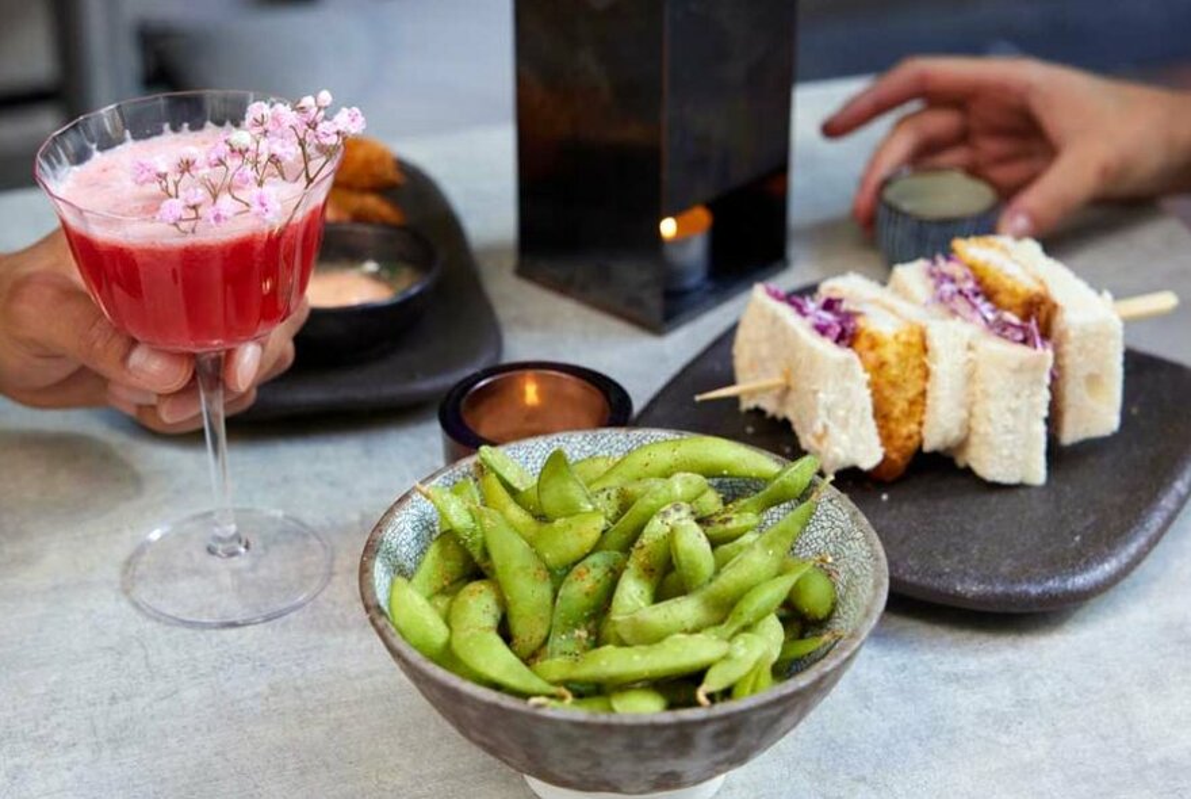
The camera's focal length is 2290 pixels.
The coupe cocktail glass at (199, 322) sits seventy centimetres from the camera.
The offset in depth of the wooden skewer at (1121, 308) relative to the edamame pod at (720, 587) is eighteen centimetres.
The sandwich with fried cutlet at (992, 373) sits seventy-six centimetres from the camera.
The pink flower sprig is at a depth of sixty-eight centimetres.
The 3D distance between the edamame pod at (720, 587) and the spot at (498, 587) comes to six centimetres.
The camera is separated from the spot at (734, 570) by sixty-three centimetres.
The camera is separated from the spot at (811, 411) by seventy-seven centimetres.
Comparing how far the spot at (498, 587) and the spot at (413, 419) are from the camera, the farther is the spot at (413, 419).
